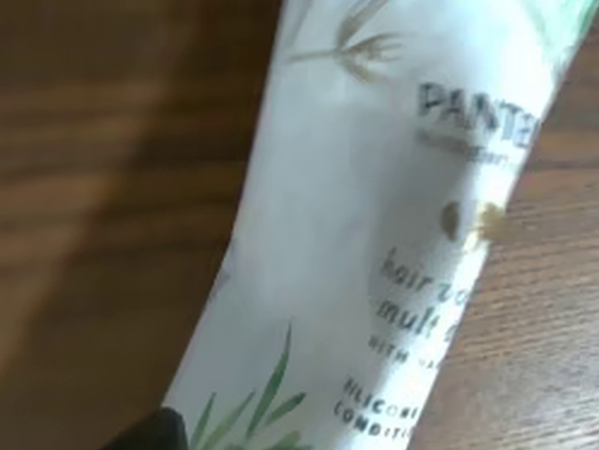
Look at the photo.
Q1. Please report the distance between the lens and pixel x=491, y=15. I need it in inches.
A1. Maybe 5.2 in.

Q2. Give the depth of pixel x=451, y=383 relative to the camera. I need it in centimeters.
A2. Somewhere near 18.6 cm.

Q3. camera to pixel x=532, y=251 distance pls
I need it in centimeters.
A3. Estimated at 18.0 cm.

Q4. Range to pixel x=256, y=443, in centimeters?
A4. The camera is 14.9 cm from pixel x=256, y=443.

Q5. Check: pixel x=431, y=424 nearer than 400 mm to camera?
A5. Yep.

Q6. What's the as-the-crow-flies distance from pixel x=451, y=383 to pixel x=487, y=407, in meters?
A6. About 0.011 m, straight-line.

